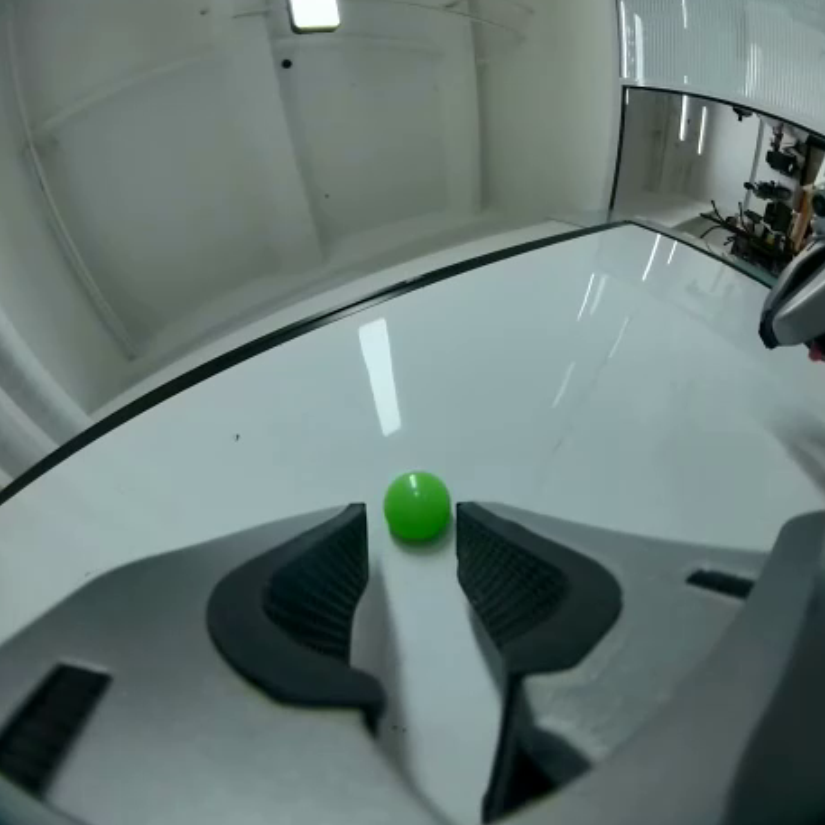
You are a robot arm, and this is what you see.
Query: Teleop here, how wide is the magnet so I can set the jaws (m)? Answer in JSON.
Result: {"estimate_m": 0.029}
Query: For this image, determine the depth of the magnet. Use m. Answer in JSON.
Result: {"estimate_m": 0.112}
